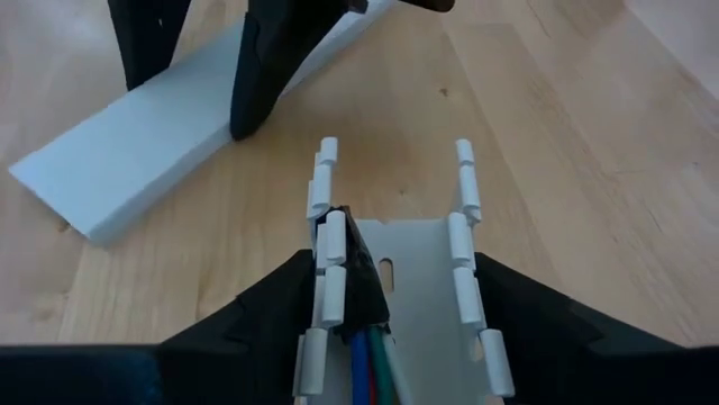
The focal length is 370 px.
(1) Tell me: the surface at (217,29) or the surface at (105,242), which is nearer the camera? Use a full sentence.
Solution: Between the surface at (217,29) and the surface at (105,242), the lens is nearest to the surface at (105,242).
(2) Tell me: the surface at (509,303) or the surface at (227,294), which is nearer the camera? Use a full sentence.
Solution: Between the surface at (509,303) and the surface at (227,294), the lens is nearest to the surface at (509,303).
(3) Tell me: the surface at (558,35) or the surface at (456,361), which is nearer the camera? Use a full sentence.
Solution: Between the surface at (558,35) and the surface at (456,361), the lens is nearest to the surface at (456,361).
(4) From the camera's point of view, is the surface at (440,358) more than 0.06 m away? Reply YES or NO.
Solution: YES
